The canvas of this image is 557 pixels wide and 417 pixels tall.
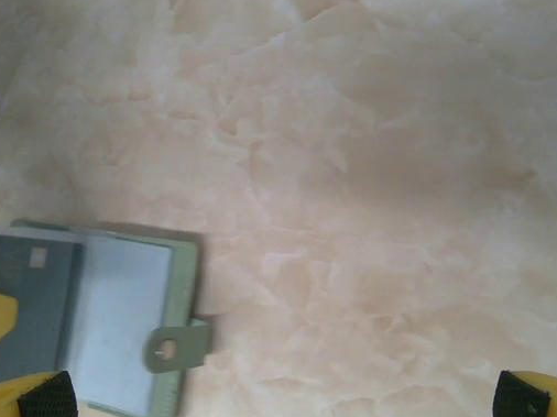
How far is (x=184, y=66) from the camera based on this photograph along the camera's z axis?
27.3cm

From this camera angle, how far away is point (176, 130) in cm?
26.8

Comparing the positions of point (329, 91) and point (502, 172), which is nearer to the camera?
point (502, 172)

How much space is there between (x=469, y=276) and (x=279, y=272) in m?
0.093

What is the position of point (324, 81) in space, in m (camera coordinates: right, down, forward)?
(0.025, -0.068, 0.237)

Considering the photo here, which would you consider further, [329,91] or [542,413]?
[329,91]

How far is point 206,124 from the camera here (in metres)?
0.261

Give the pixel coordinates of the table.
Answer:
(393, 182)

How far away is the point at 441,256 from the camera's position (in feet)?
0.657

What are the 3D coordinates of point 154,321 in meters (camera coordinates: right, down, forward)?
(-0.070, 0.064, 0.243)

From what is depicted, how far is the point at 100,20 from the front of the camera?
0.307 meters

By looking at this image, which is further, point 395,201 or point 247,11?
point 247,11

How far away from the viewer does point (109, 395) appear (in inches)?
9.65

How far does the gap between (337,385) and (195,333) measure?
0.257 ft

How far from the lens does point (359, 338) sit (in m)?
0.208

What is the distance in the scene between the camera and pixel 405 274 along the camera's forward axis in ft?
0.673

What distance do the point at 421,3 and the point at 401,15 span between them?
1.1cm

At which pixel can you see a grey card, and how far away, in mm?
[30, 292], 264 mm

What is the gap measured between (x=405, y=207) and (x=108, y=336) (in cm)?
18.3
